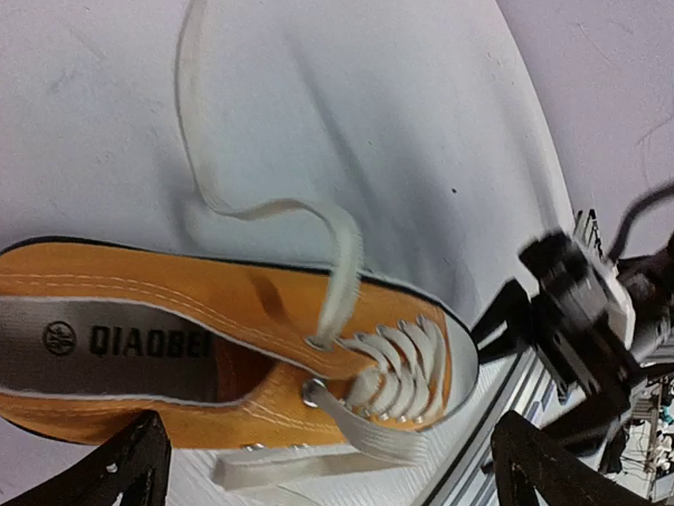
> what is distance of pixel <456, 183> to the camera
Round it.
30 cm
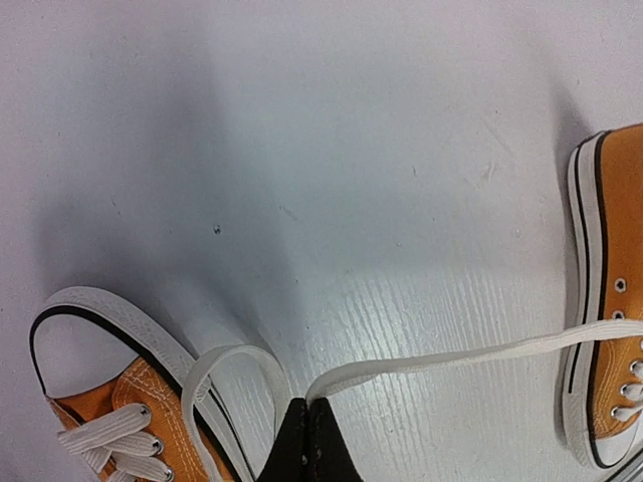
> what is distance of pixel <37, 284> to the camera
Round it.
16 cm
